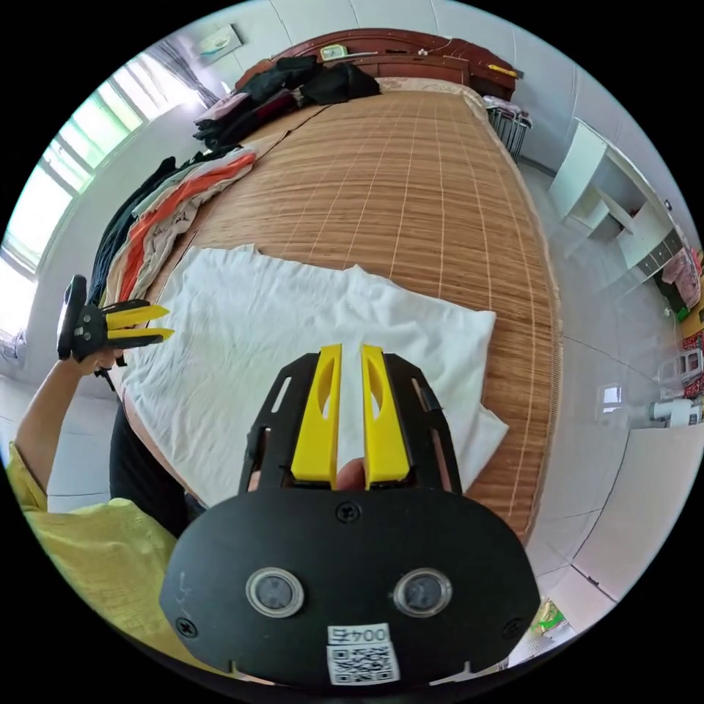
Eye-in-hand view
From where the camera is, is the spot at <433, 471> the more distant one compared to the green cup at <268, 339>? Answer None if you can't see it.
None
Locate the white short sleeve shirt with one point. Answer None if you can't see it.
<293, 330>
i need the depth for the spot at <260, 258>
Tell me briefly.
Depth: 33.1 centimetres.
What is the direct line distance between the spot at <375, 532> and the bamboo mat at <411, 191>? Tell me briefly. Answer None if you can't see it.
My estimate is 49.8 centimetres.
